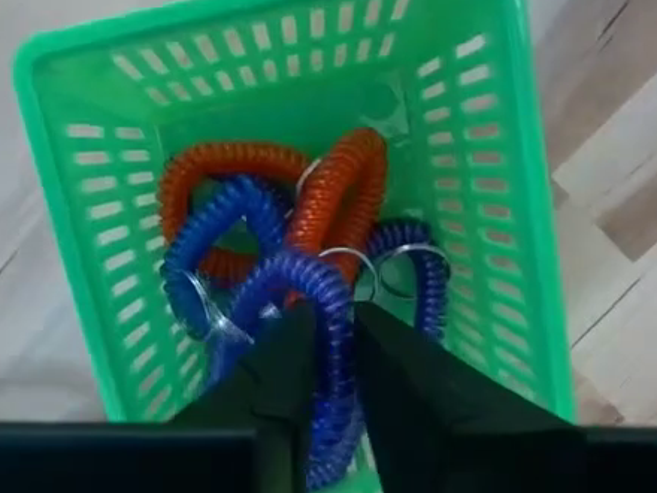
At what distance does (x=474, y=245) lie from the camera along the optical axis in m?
0.143

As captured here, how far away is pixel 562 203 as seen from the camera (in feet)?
0.560

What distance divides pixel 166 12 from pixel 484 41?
0.237 ft

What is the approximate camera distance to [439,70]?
14.0cm

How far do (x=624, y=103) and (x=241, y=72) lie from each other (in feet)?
0.410

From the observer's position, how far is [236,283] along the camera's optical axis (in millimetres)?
142

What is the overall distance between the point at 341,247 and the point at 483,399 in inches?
2.96

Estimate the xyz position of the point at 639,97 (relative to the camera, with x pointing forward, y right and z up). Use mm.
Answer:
(166, 101, 49)

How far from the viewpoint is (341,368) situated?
101 millimetres

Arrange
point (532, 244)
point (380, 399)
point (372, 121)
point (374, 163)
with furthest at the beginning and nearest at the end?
point (372, 121), point (374, 163), point (532, 244), point (380, 399)

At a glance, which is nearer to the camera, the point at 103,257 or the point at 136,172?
the point at 103,257

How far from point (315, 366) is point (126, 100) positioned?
9.3 centimetres

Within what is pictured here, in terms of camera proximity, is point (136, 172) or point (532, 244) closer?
point (532, 244)

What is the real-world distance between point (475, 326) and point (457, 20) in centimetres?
8.7

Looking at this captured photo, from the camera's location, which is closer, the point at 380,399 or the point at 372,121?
the point at 380,399

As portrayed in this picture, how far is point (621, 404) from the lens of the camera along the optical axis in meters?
0.186

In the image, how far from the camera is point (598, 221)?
17.3cm

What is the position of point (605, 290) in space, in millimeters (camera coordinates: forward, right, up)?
(177, 96, -15)

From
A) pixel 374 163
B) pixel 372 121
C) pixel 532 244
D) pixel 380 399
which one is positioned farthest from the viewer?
pixel 372 121

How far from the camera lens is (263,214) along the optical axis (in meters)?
0.129

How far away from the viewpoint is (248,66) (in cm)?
13.5

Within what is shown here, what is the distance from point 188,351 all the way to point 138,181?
0.057 metres

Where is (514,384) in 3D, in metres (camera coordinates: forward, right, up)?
(0.137, 0.051, -0.038)
